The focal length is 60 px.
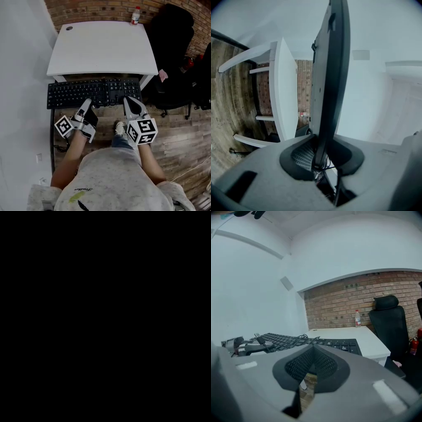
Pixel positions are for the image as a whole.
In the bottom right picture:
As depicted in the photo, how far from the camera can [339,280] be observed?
93.0cm

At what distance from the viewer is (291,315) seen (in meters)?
1.094

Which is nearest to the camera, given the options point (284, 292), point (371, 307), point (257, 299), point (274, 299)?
point (257, 299)

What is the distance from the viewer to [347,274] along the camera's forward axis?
0.726m

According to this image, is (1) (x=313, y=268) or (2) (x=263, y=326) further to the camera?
(1) (x=313, y=268)

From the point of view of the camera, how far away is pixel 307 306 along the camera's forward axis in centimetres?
123.3

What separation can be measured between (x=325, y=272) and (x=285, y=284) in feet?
2.376

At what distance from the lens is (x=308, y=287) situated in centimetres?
100.8

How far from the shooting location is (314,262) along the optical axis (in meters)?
0.854

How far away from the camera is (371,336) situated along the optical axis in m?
0.470

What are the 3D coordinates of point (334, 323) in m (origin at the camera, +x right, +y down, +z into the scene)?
(0.300, 0.114, 1.020)

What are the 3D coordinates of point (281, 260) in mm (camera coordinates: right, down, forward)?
(-734, -1178, 963)

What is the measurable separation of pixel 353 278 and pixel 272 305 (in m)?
1.313

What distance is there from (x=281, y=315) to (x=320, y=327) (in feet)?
2.277

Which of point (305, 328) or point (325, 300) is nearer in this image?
point (325, 300)

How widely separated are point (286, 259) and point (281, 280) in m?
0.617

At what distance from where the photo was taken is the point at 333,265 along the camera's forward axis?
763mm

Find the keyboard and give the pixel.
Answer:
(306, 341)
